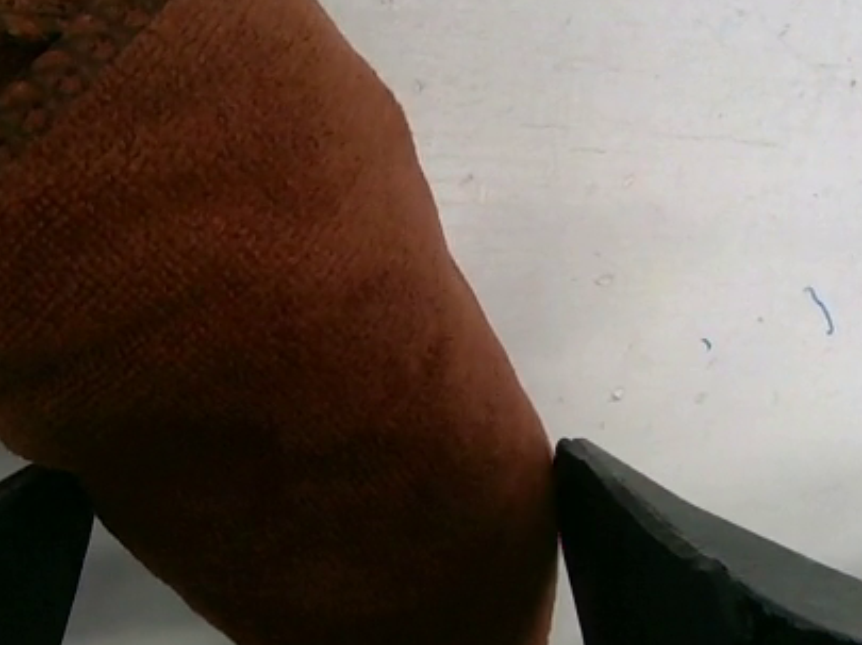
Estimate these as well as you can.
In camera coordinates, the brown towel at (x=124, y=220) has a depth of 8.9 cm.
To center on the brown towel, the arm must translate left.
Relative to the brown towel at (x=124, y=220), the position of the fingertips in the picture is lower.
